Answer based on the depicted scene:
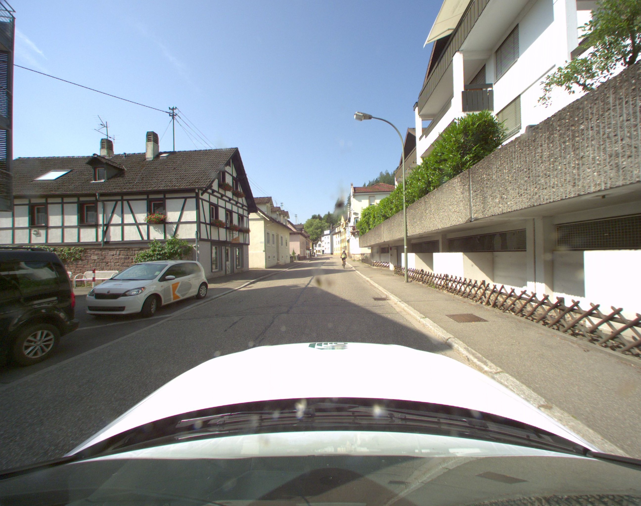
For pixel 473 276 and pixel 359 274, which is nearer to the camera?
pixel 473 276

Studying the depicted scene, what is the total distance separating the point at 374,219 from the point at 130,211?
1710 cm

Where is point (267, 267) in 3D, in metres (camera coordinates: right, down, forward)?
(-6.18, 1.70, 26.00)

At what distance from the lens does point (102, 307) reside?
6.08 metres

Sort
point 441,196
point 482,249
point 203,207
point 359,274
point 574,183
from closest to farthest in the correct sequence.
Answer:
1. point 574,183
2. point 441,196
3. point 482,249
4. point 203,207
5. point 359,274

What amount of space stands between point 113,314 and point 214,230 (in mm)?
10118

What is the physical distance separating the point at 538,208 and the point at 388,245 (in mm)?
16377

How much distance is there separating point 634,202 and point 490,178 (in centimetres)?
215

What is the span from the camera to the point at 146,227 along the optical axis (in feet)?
45.8

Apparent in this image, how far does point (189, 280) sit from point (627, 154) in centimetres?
991

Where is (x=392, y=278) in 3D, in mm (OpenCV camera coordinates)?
(3504, 1389, 12527)

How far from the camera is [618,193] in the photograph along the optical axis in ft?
11.4

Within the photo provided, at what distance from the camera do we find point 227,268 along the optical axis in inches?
694

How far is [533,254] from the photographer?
234 inches

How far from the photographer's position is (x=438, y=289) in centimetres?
851

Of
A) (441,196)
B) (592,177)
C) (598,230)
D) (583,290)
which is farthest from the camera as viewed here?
(441,196)

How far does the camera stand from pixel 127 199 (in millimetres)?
13993

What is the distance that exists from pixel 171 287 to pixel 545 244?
1010 centimetres

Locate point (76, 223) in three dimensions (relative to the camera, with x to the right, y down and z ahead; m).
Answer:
(-14.63, -1.61, 14.12)

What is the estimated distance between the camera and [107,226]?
14.0 m

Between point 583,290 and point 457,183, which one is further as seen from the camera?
point 457,183

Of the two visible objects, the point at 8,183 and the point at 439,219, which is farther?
the point at 8,183

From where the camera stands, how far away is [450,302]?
6.57 m
